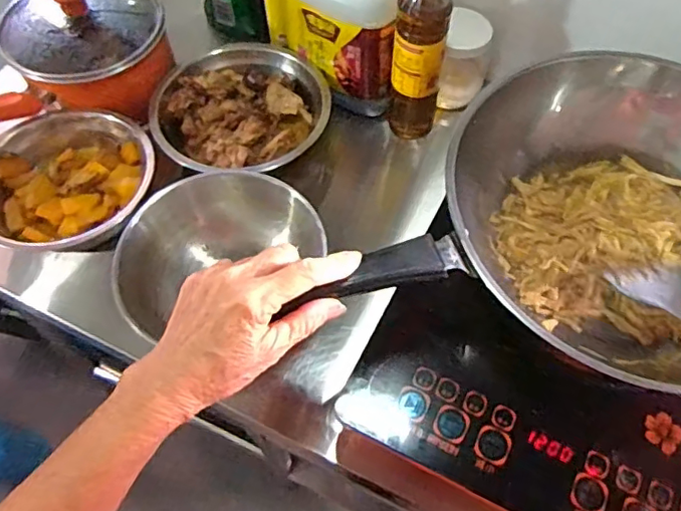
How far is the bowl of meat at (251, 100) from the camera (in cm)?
66.8
